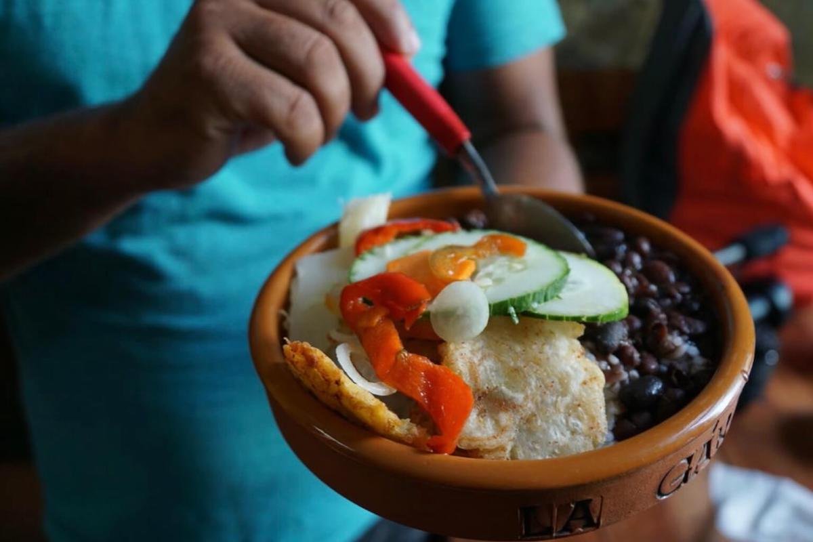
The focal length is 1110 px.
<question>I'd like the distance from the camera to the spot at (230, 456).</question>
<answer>58.2 centimeters</answer>
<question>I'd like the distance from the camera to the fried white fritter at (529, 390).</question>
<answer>36.8 centimeters</answer>
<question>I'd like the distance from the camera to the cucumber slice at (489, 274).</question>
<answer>39.4 centimeters</answer>
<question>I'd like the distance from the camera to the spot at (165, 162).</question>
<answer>48.8 centimeters</answer>
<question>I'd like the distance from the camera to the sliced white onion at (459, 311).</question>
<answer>36.2 centimeters</answer>
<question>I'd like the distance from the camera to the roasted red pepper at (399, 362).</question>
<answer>36.3 centimeters</answer>
